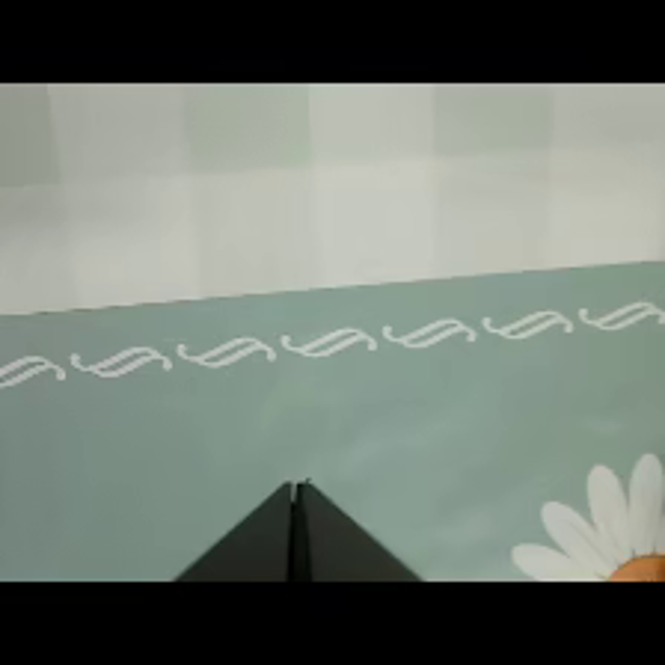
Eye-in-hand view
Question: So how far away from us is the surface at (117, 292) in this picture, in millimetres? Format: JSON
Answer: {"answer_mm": 232}

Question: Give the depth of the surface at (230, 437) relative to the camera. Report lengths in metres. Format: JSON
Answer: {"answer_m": 0.248}

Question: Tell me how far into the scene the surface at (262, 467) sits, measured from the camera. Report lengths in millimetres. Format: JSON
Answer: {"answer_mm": 252}

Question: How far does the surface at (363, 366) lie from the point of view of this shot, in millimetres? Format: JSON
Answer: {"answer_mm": 247}

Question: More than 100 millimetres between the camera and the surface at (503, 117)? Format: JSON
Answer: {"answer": true}

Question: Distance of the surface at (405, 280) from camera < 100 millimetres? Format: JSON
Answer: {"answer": false}

